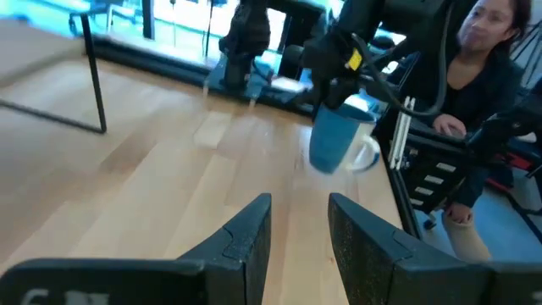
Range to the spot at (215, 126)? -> It's about 0.535 m away.
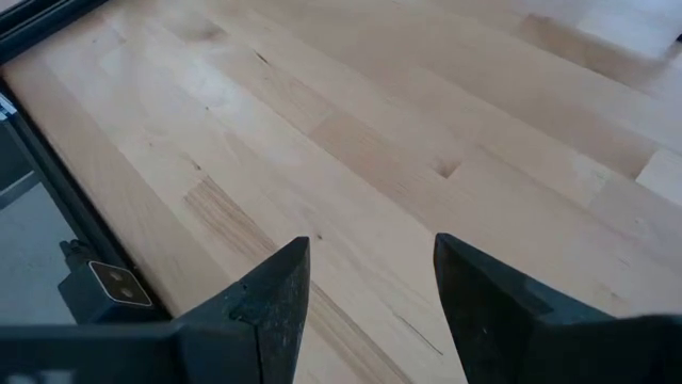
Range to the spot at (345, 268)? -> It's about 0.273 m away.
